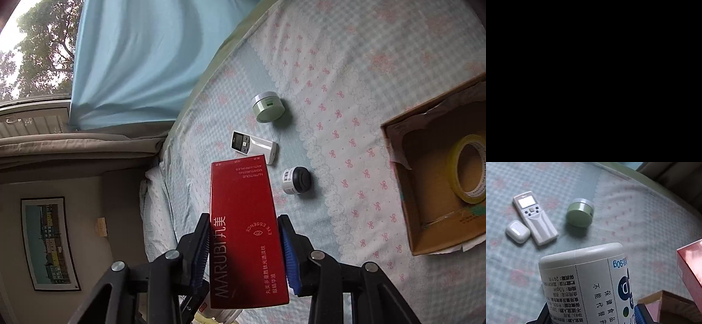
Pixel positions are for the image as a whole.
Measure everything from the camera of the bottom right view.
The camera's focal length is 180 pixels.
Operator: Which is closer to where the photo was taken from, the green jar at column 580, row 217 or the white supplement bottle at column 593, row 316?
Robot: The white supplement bottle
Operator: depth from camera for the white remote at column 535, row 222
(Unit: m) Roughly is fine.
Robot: 0.41 meters
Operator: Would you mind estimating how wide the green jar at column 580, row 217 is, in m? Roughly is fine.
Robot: 0.07 meters
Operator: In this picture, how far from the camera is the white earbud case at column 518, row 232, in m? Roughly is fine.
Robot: 0.38 meters
